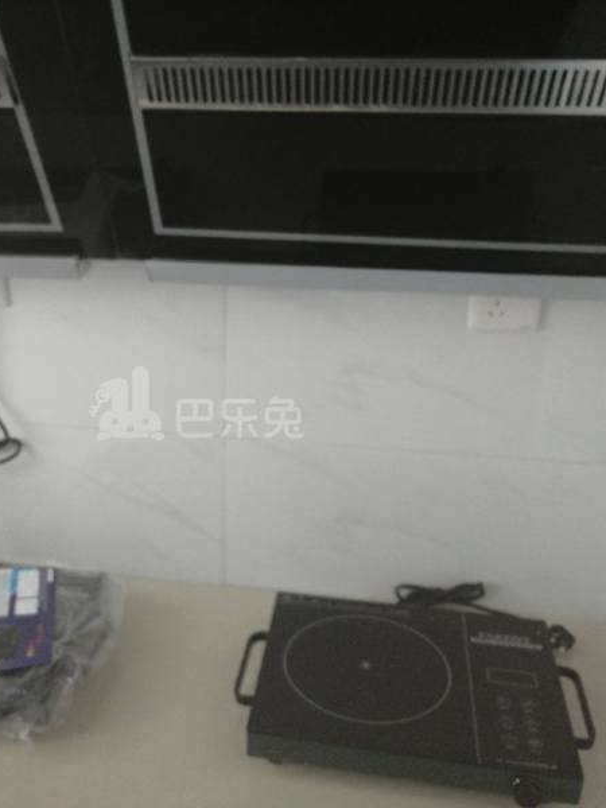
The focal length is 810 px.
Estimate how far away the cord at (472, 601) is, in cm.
110.9
